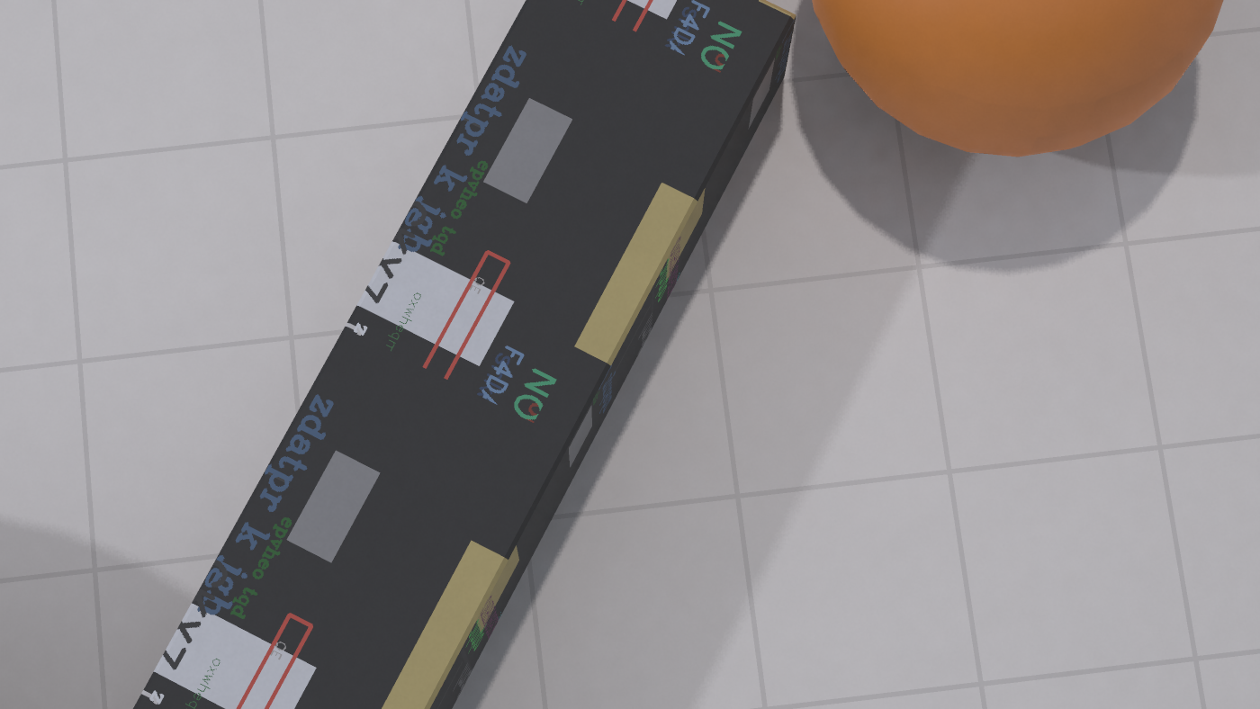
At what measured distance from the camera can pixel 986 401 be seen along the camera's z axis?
526 mm

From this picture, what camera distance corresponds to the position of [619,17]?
505mm

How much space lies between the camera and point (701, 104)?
50.1cm

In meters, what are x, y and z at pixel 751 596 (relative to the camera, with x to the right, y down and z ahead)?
(0.024, 0.047, 0.517)

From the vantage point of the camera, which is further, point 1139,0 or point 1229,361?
point 1229,361

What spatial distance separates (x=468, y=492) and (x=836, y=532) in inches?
3.11

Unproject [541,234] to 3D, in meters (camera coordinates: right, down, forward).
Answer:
(-0.016, -0.022, 0.495)

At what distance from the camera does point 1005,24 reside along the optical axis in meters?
0.475

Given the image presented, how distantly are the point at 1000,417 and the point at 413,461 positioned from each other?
0.393 feet

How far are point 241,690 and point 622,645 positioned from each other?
0.079 meters

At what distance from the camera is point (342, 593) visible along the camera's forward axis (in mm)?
479

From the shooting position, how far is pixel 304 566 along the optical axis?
480mm

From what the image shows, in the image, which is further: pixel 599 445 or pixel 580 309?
pixel 599 445

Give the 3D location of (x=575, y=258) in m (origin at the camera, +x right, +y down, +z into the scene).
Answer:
(-0.010, -0.018, 0.494)

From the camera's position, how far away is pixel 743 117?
0.504 metres

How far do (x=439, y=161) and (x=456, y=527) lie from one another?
0.228 feet

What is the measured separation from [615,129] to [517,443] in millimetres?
63

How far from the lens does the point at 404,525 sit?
0.482 meters

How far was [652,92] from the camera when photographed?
1.646 ft
